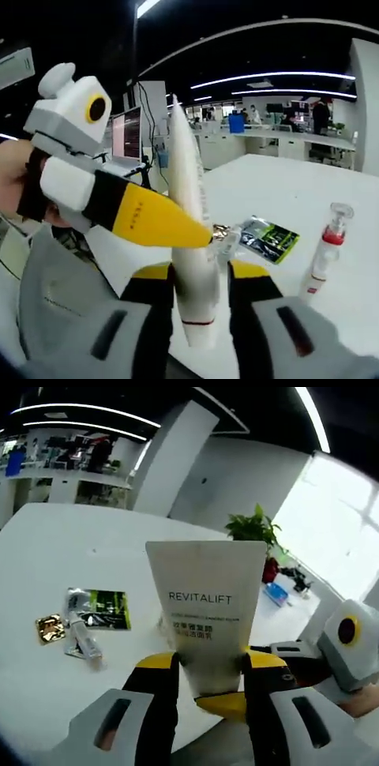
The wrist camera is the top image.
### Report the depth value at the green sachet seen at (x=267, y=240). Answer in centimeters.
I'd estimate 35.1 centimeters.

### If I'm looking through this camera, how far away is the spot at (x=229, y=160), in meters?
It's roughly 2.838 meters from the lens.

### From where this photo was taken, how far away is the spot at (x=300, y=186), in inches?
22.9 inches, roughly.

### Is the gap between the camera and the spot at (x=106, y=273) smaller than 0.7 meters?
yes

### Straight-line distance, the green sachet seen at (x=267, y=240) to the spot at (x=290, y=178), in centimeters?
Roughly 45.6 centimeters in a straight line.

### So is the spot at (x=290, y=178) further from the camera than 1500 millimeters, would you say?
no

